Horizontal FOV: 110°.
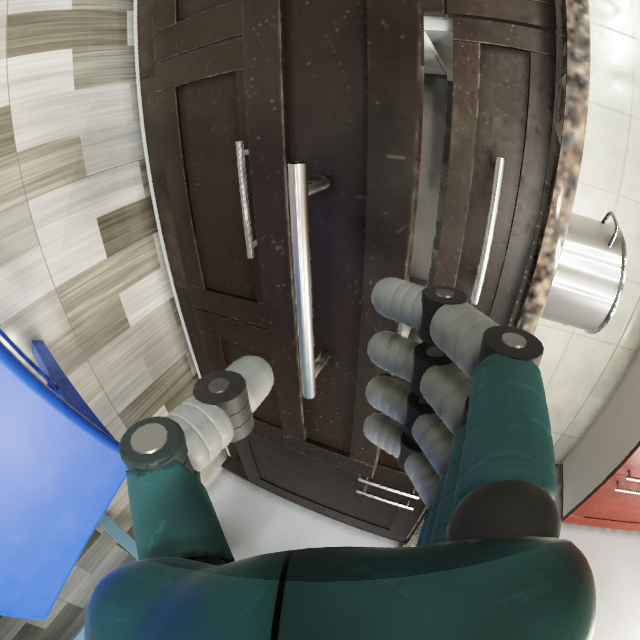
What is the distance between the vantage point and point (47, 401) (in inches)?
8.22

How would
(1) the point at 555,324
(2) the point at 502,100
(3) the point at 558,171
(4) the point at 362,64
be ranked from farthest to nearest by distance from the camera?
1. (1) the point at 555,324
2. (2) the point at 502,100
3. (3) the point at 558,171
4. (4) the point at 362,64

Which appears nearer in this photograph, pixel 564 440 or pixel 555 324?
pixel 555 324

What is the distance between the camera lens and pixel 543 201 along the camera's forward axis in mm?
350

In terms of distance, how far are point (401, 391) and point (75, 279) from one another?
0.75 meters

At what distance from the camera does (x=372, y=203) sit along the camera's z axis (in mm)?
221

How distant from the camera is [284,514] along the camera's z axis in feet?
3.83

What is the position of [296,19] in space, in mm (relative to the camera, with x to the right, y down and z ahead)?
(-17, -215, 169)

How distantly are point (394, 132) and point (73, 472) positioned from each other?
0.39 meters

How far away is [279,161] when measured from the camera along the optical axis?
0.764 feet

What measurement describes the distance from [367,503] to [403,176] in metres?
1.03

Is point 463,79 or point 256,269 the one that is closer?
point 463,79

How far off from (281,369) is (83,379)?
0.62m

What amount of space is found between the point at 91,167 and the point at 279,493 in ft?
4.12

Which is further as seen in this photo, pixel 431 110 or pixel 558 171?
pixel 431 110

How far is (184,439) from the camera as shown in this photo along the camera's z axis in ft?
0.31

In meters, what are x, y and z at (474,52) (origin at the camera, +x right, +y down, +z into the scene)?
(0.189, -0.328, 0.284)

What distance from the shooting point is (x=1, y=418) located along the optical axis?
0.17m

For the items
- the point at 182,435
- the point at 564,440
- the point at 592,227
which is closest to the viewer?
the point at 182,435

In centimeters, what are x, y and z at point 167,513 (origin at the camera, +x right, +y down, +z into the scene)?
(-3.8, 4.8, 6.7)

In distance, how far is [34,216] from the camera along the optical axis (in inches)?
18.35

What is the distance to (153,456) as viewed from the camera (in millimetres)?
84

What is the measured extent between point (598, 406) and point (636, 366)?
0.27 m
